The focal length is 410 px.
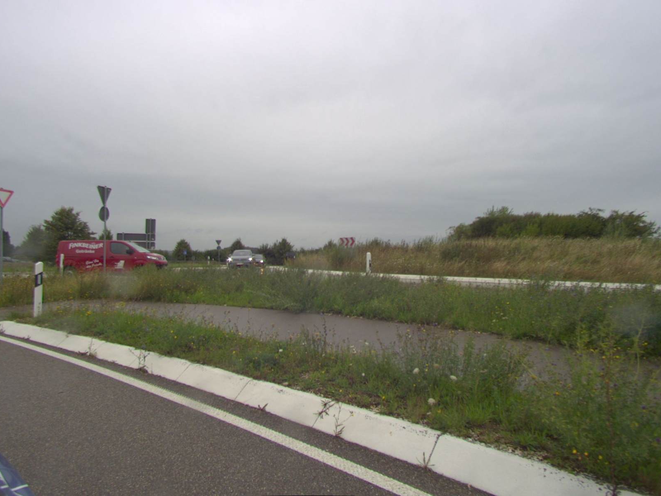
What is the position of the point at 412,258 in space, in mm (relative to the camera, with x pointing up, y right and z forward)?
(-559, 4642, 23590)

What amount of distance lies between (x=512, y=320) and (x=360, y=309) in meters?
2.77

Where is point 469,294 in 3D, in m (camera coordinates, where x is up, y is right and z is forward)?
(-0.93, 2.86, 8.63)

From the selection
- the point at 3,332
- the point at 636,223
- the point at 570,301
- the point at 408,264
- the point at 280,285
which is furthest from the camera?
the point at 636,223

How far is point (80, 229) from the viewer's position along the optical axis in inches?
1475

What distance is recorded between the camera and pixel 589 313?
6.07 metres

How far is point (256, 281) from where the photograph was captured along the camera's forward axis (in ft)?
39.4

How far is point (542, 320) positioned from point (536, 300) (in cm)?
42

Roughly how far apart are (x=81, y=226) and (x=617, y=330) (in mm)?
41702

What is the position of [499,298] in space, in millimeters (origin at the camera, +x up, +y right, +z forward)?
(-853, 2928, 7314)

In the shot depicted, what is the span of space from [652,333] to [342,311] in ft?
16.2

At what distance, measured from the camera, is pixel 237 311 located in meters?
9.69

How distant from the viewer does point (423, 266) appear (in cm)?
2061

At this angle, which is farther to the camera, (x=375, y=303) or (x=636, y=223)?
(x=636, y=223)

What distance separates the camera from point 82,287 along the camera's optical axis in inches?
470

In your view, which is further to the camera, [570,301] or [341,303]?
[341,303]

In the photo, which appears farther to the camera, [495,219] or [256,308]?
[495,219]

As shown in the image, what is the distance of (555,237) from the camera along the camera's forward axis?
3153cm

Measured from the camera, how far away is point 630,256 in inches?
769

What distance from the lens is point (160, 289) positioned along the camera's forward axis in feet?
37.4

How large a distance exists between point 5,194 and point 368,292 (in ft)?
34.8

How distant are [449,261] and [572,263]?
5.69 m

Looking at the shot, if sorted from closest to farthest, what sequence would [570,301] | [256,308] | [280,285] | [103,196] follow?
[570,301] < [256,308] < [280,285] < [103,196]
